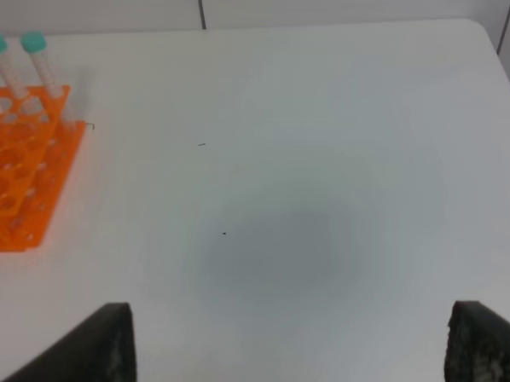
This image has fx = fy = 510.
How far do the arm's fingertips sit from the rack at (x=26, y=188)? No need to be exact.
~396 mm.
